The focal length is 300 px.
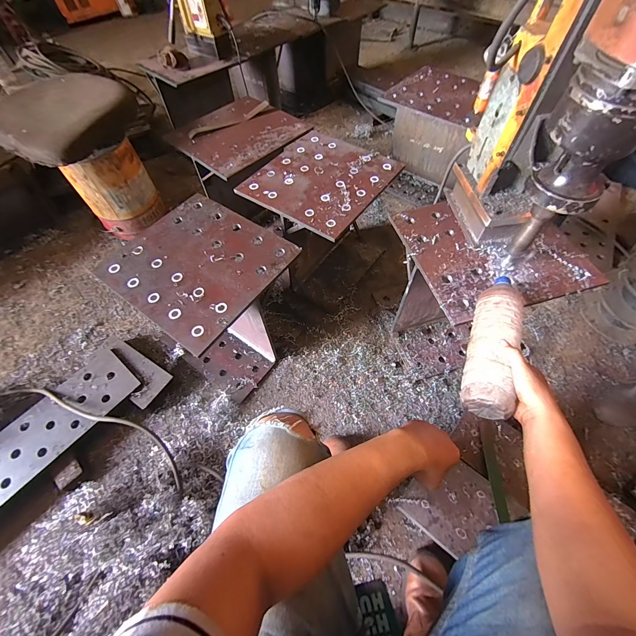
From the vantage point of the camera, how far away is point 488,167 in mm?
698

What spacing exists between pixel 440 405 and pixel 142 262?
3.214 ft

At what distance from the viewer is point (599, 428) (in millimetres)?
924

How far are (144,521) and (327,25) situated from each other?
99.01 inches

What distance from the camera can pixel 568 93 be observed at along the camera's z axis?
47.1 cm

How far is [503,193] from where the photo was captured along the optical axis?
0.734 m

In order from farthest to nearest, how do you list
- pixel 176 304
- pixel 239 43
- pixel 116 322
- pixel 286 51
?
pixel 286 51 > pixel 239 43 > pixel 116 322 > pixel 176 304

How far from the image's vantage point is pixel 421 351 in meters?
1.058

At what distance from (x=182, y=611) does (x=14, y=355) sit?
1365 millimetres

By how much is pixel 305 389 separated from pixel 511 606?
0.705 meters

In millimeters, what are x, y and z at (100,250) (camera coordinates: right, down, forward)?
(-999, -310, 1376)

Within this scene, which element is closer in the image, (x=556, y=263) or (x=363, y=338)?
(x=556, y=263)

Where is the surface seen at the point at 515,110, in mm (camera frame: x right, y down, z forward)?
(394, -415, 599)

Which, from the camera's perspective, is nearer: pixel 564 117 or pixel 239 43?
pixel 564 117

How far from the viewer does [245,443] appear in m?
0.425

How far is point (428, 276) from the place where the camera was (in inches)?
29.21

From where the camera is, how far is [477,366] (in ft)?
1.812

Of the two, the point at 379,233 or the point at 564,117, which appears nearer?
the point at 564,117

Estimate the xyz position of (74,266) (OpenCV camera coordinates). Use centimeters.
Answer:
(-108.6, -22.9, 133.6)

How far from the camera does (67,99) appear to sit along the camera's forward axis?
3.370 ft

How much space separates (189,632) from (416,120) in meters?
1.750

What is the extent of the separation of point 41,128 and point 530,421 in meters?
1.514

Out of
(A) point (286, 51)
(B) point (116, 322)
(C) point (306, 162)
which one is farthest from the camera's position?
(A) point (286, 51)
